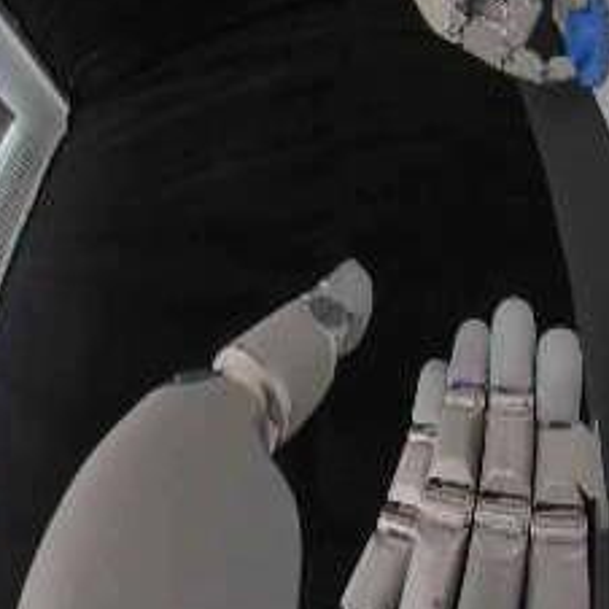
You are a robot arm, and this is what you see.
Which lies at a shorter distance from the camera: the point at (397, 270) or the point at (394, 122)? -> point at (397, 270)
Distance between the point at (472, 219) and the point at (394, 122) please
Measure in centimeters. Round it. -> 26
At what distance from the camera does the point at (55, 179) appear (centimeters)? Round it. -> 106
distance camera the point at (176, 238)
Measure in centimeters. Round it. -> 76
